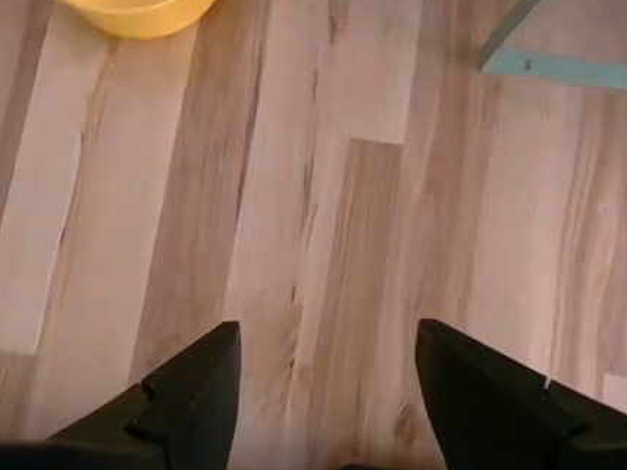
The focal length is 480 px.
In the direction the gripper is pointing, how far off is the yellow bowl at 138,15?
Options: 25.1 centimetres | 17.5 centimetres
17.5 centimetres
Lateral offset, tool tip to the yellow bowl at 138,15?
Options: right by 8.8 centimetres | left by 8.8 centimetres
left by 8.8 centimetres
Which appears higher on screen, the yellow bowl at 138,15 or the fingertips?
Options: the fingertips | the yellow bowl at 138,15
the yellow bowl at 138,15
